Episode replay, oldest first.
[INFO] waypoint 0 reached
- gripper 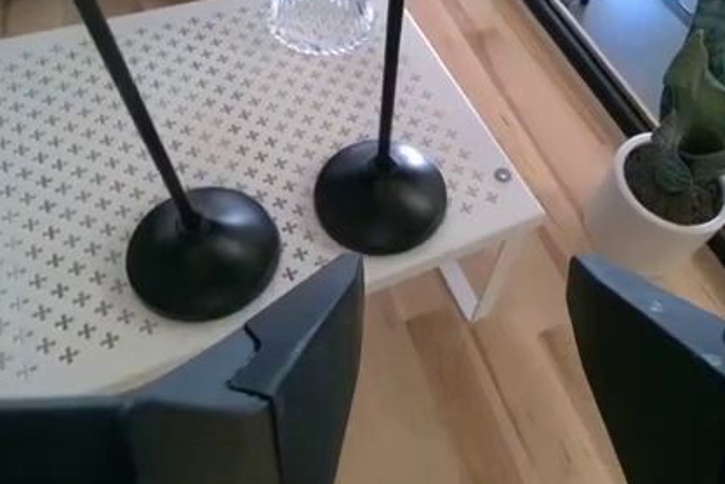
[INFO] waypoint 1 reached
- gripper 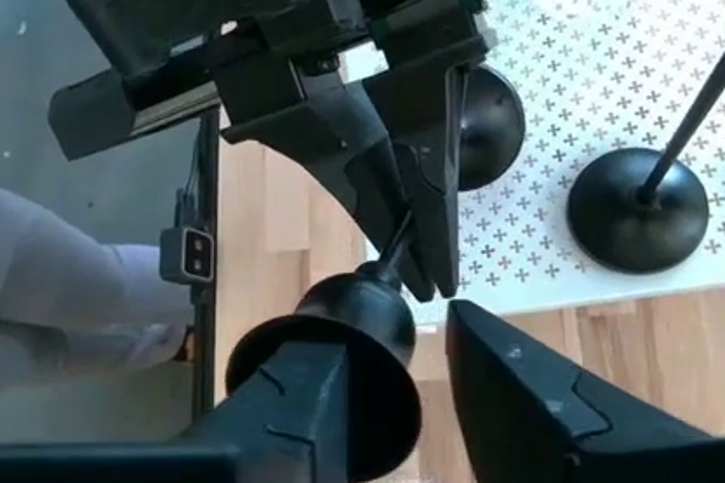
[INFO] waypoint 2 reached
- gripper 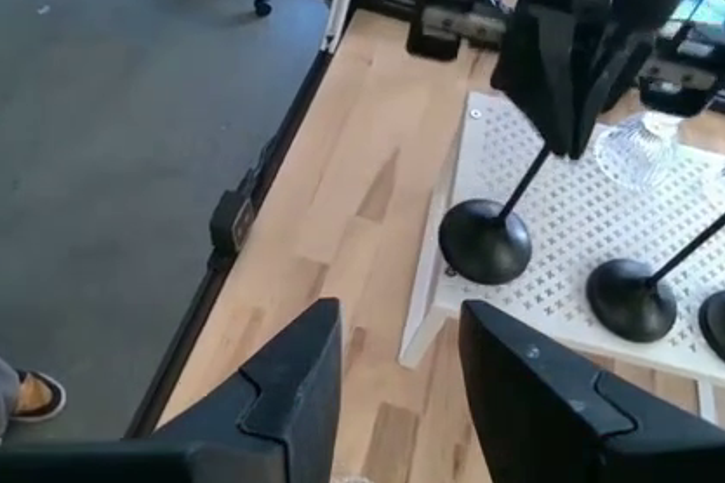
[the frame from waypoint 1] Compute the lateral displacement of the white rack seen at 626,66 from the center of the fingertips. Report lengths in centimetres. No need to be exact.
15 cm to the right
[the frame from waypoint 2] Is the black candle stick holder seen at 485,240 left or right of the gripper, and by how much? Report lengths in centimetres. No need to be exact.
8 cm to the right
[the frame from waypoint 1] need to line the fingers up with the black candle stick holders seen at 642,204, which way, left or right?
Right
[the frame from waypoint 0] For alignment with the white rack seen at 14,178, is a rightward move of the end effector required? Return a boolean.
False
